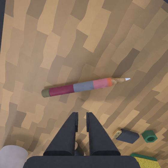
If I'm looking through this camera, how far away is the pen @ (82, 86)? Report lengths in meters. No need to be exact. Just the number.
0.13

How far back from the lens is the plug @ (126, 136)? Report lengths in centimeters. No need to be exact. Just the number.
18

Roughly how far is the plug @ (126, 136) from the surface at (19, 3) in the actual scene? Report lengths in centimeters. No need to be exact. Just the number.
22

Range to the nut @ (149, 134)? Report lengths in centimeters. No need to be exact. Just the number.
18

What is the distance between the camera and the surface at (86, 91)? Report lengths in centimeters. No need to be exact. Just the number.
15

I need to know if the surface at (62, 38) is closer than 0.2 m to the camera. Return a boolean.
True

